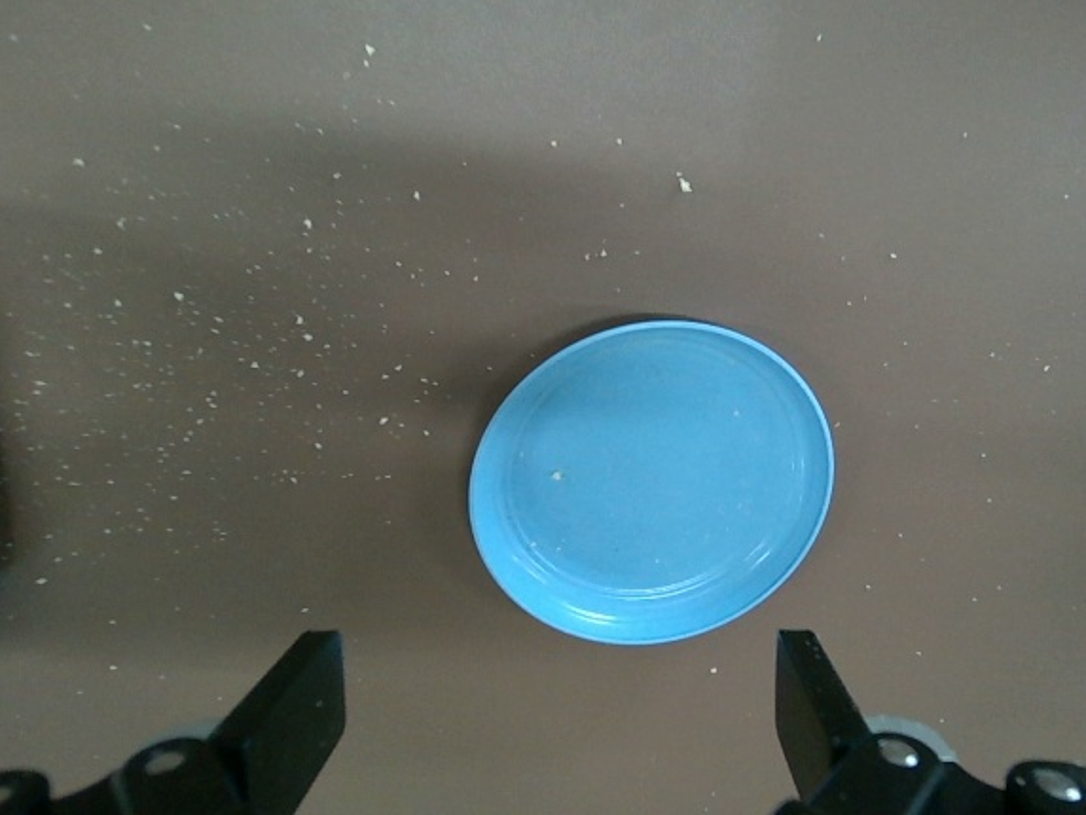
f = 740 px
The camera is separated from the round blue plate at [654, 469] by 0.41 m.
The real width of the round blue plate at [654, 469] is roughly 0.20 m.
